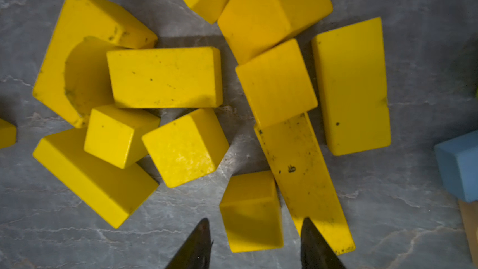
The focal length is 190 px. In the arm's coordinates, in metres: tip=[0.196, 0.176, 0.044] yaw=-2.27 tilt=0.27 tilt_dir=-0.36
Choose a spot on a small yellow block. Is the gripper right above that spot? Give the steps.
Small yellow block: at (251, 212)
Where the gripper would land: (255, 222)
Gap right in the picture ~ -0.002 m
Gap up in the picture ~ 0.007 m
Picture right, in the arm's axes = (cos(yaw), sin(yaw)) = (cos(-2.27), sin(-2.27)) = (-0.644, -0.765)
Picture up, in the arm's axes = (-sin(yaw), cos(yaw)) = (0.765, -0.644)
Move = gap right * picture right + gap up * picture up = -0.002 * (-0.644, -0.765) + 0.007 * (0.765, -0.644) = (0.007, -0.003) m
Target = tip + move = (0.196, 0.176) + (0.007, -0.003) = (0.203, 0.173) m
Length of the move = sqrt(0.007**2 + (-0.003)**2) = 0.008 m
Lined up (within 0.02 m)? 0.008 < 0.02, so yes
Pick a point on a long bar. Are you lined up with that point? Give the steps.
Long bar: at (303, 175)
Where the gripper would land: (255, 222)
Gap right in the picture ~ 0.027 m
Gap up in the picture ~ 0.020 m
Picture right, in the arm's axes = (cos(yaw), sin(yaw)) = (cos(-2.27), sin(-2.27)) = (-0.644, -0.765)
Picture up, in the arm's axes = (-sin(yaw), cos(yaw)) = (0.765, -0.644)
Move = gap right * picture right + gap up * picture up = 0.027 * (-0.644, -0.765) + 0.020 * (0.765, -0.644) = (-0.002, -0.034) m
Target = tip + move = (0.196, 0.176) + (-0.002, -0.034) = (0.194, 0.142) m
Length of the move = sqrt((-0.002)**2 + (-0.034)**2) = 0.034 m
Lined up (within 0.02 m)? 0.034 >= 0.02, so no
